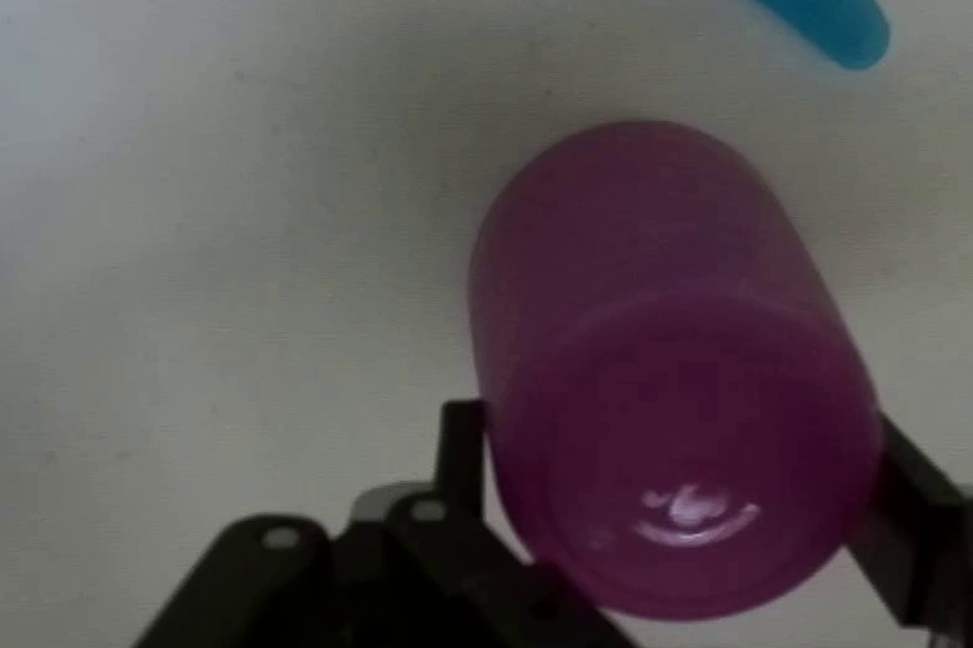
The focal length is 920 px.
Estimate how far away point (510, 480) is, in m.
0.146
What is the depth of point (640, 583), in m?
0.151
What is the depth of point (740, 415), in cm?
13.9
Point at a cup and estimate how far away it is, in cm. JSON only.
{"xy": [653, 216], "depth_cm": 15.7}
